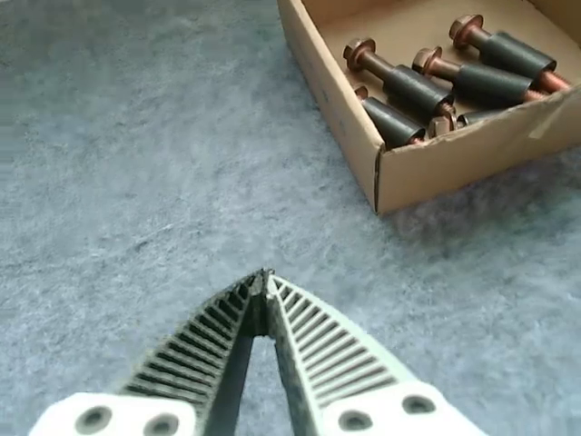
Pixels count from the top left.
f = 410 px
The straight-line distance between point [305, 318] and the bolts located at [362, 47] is 18.2 centimeters.
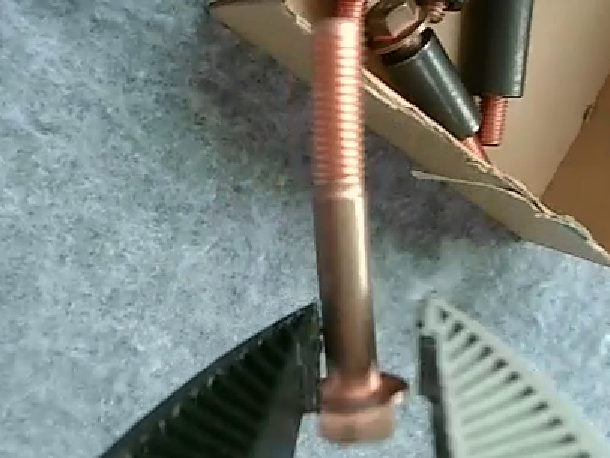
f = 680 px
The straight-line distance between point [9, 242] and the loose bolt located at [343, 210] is 9.9 centimeters.
